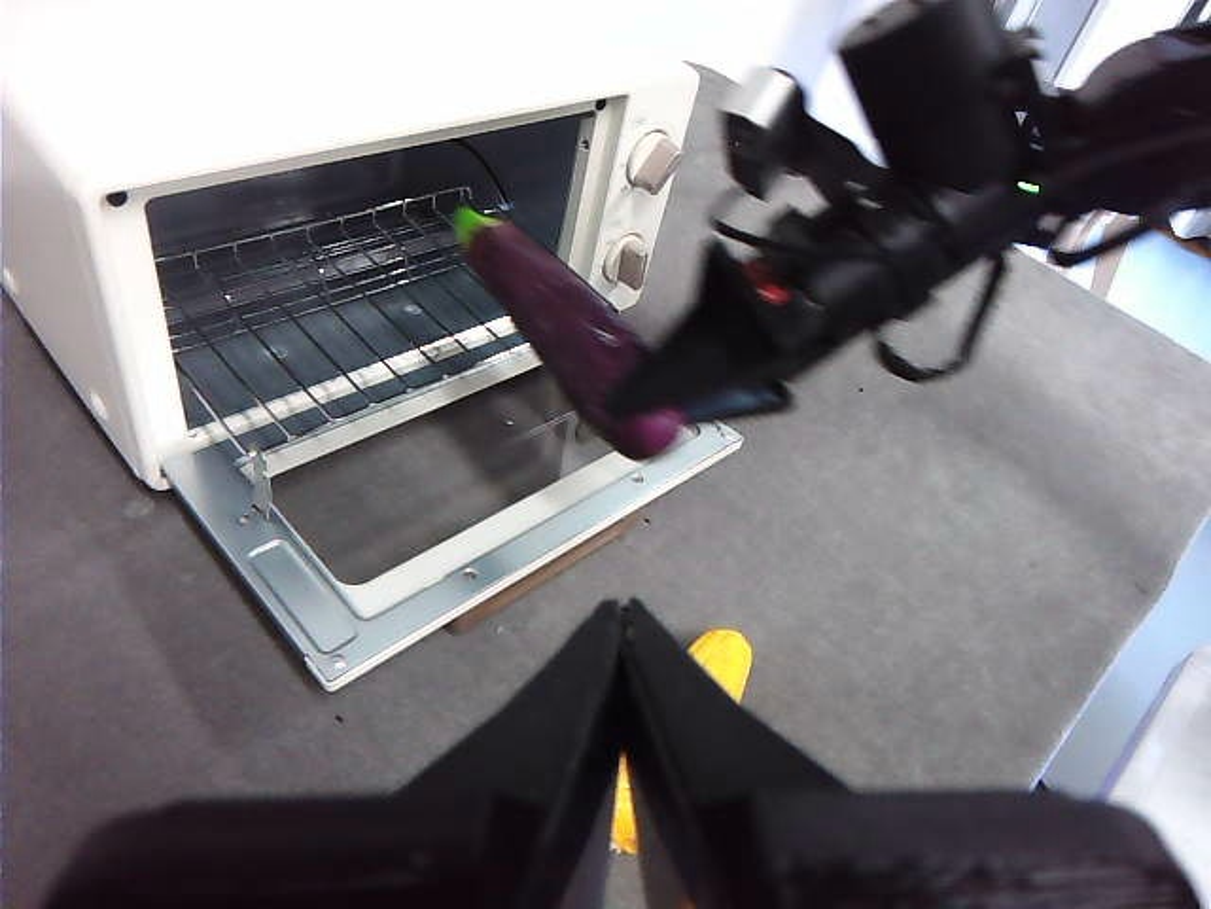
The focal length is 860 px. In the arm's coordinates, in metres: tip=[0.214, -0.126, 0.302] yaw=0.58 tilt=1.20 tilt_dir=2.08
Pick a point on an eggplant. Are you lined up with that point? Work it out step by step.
Eggplant: pixel (570, 332)
Where the gripper would land if lowered vertically: below the image
Offset right in the image ≈ -0.001 m
Offset up in the image ≈ 0.261 m
Image right, in the arm's axes = (cos(yaw), sin(yaw)) = (cos(0.58), sin(0.58)) = (0.836, 0.548)
Image up, in the arm's axes = (-sin(yaw), cos(yaw)) = (-0.548, 0.836)
Move = offset right * image right + offset up * image up = -0.001 * (0.836, 0.548) + 0.261 * (-0.548, 0.836) = (-0.144, 0.218) m
Target = tip + move = (0.214, -0.126) + (-0.144, 0.218) = (0.070, 0.092) m
Distance to move = sqrt((-0.144)^2 + 0.218^2) = 0.261 m
Lined up (within 0.02 m)? 0.261 >= 0.02, so no
